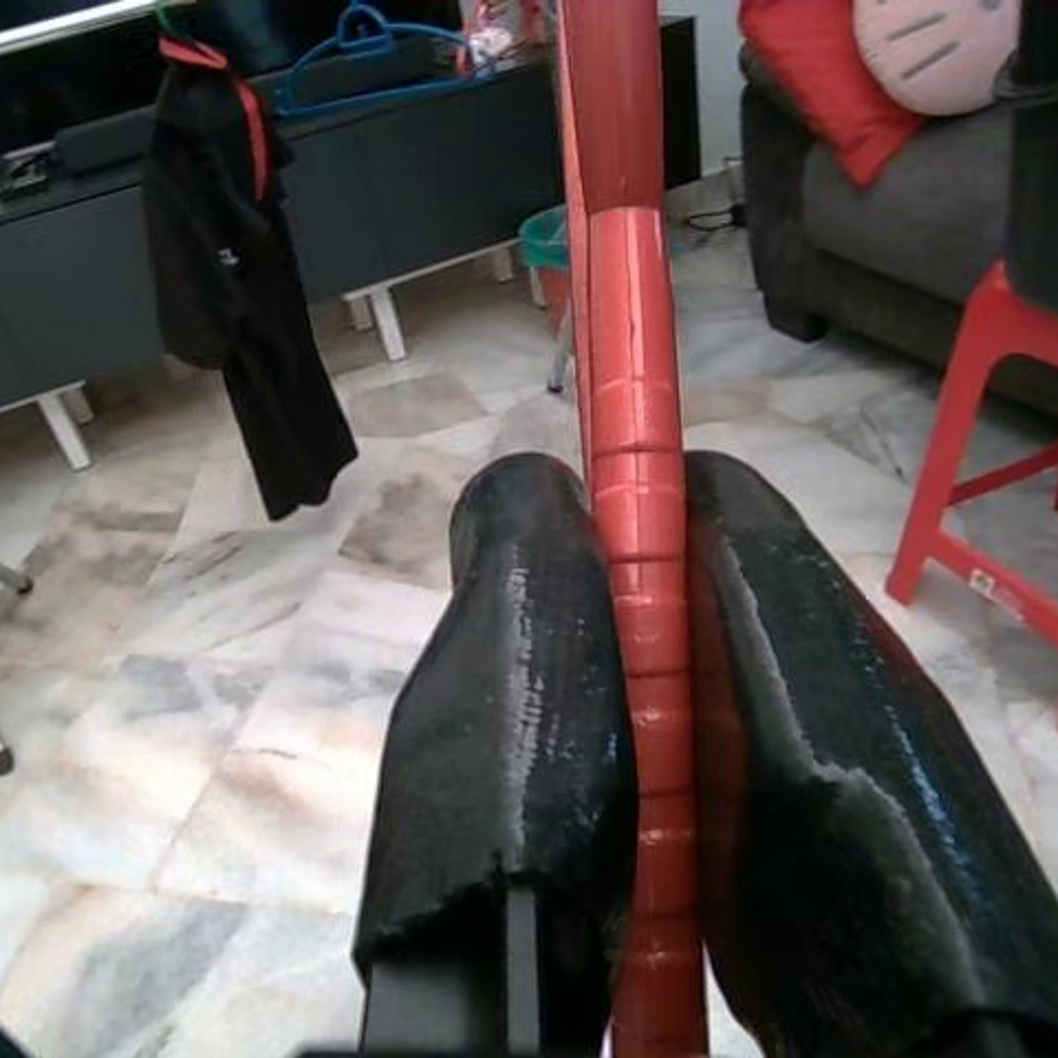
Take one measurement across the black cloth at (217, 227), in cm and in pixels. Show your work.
Actual span ~ 65.1 cm
Edge pixels: (173, 47), (288, 512)
Apparent span = sqrt((288 - 173)**2 + (512 - 47)**2) = 479 px
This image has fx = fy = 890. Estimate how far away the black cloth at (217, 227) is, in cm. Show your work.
Distance = focal length * actual span / apparent span = 890 * 65.1 / 479 = 121.0 cm
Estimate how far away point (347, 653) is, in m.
1.226
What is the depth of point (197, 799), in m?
1.072
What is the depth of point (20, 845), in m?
1.068
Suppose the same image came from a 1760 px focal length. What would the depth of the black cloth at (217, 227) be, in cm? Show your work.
Distance = focal length * actual span / apparent span = 1760 * 65.1 / 479 = 239.2 cm
